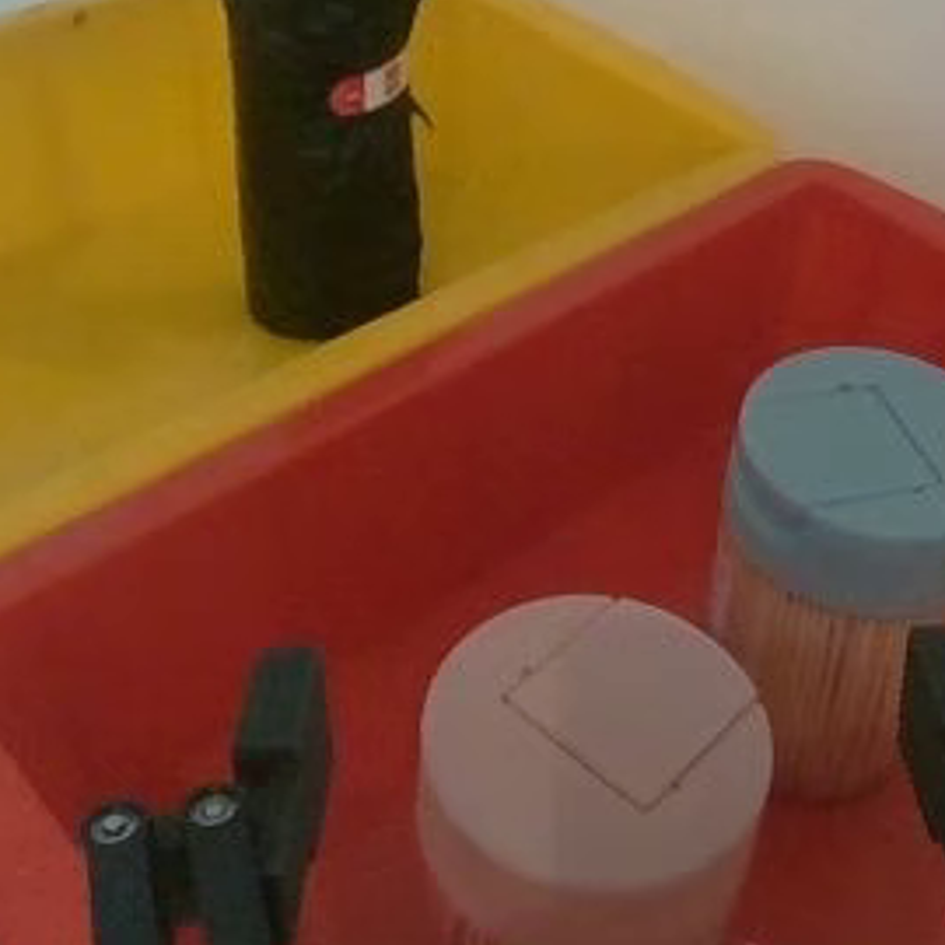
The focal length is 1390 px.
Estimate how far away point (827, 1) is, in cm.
39.1
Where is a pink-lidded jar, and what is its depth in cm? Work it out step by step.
Location: (617, 722)
Edges: (418, 780), (768, 780)
Size in the image = 768 - 418 = 350 px
True size ≈ 4.8 cm
Depth = focal length × true size / size in the image = 1390 × 4.8 / 350 = 19.1 cm
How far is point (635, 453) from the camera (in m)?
0.336
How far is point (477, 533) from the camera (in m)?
0.307
